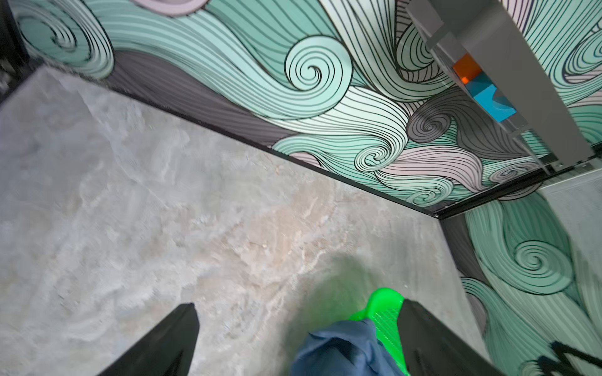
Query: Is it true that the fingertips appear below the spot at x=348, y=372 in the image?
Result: No.
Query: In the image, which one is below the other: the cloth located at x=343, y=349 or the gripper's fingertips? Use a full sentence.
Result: The cloth located at x=343, y=349 appears below the gripper's fingertips in the image.
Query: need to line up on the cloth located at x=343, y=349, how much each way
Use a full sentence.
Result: You point straight at the cloth located at x=343, y=349 after moving 6.7 cm right and 24.2 cm down.
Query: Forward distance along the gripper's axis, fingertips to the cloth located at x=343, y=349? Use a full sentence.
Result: The remaining forward travel before the fingers are even with the cloth located at x=343, y=349 is 11.3 cm.
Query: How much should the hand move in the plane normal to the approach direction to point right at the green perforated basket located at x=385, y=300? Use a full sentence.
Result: In the end effector's frame, pointing the fingers straight at the green perforated basket located at x=385, y=300 calls for a shift of 16.6 cm right and 26.4 cm down.
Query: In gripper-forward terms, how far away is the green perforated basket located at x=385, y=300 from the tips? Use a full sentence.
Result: Along the tool axis, the green perforated basket located at x=385, y=300 sits beyond the tool tip by 20.3 cm.
